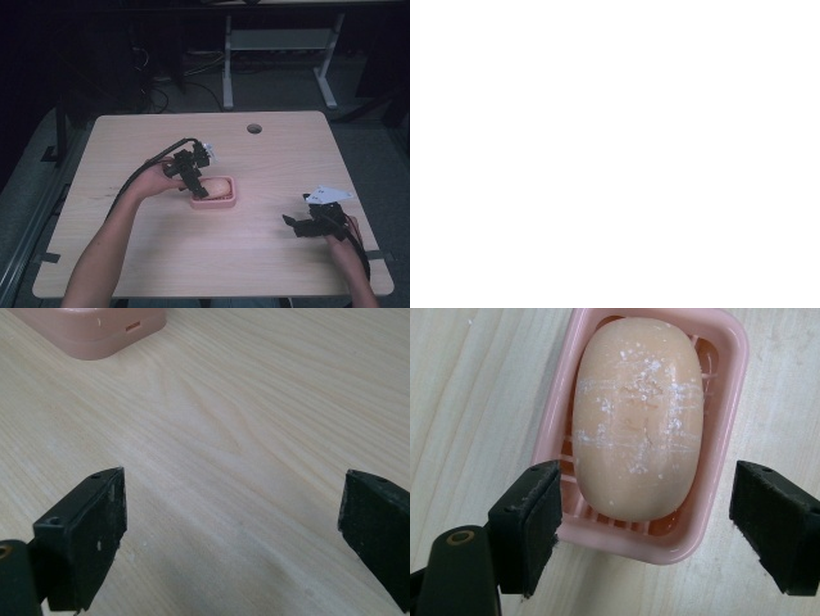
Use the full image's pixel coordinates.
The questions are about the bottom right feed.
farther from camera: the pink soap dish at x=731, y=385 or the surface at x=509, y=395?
The surface at x=509, y=395.
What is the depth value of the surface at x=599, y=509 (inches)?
4.8 inches.
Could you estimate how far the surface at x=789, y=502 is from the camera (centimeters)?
6.9 centimeters.
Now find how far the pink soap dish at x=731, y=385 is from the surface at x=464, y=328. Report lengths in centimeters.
14.8 centimeters.
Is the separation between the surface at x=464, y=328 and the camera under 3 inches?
No.
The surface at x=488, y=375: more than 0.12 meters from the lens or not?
Yes.
